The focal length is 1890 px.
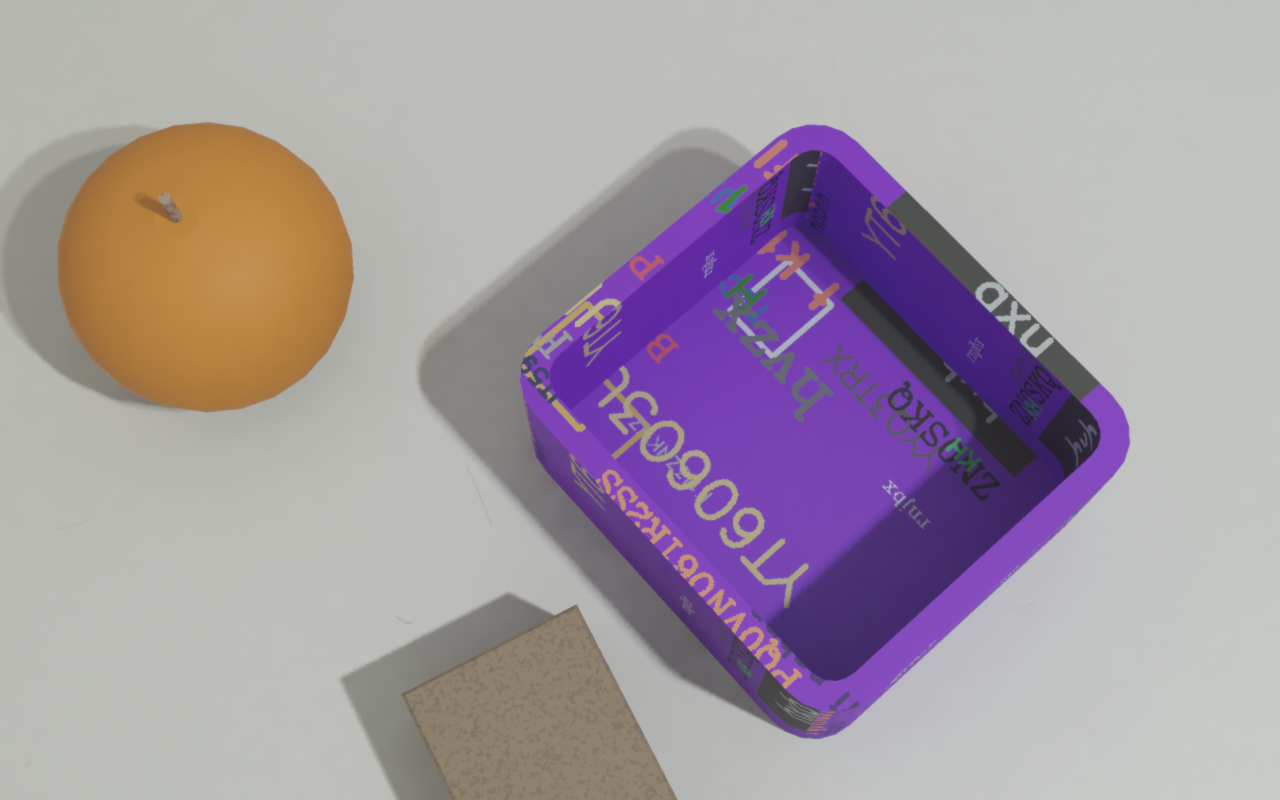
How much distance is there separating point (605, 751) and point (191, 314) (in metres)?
0.12

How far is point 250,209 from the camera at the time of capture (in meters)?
0.39

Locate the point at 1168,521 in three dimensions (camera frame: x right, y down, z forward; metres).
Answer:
(0.120, 0.028, 0.429)

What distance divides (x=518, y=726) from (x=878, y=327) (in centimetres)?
12.8

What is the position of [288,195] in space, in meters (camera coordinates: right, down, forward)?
(-0.074, -0.043, 0.398)

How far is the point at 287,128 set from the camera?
0.46 meters

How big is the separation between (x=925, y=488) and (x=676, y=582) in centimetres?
7.1

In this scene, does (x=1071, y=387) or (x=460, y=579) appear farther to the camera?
(x=460, y=579)

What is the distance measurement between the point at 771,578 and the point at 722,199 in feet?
0.28

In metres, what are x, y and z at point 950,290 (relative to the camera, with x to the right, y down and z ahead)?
(0.067, -0.023, 0.404)

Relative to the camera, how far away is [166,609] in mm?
423

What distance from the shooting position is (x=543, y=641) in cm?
39.1

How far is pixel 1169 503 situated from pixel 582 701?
5.69 inches

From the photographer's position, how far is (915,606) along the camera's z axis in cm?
42.1

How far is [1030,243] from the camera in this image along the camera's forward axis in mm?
449

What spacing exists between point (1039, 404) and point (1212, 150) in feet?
0.31

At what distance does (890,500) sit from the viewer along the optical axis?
1.403 feet

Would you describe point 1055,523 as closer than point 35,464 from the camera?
Yes

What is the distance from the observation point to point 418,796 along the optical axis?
0.41 meters

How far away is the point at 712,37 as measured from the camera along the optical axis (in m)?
0.47
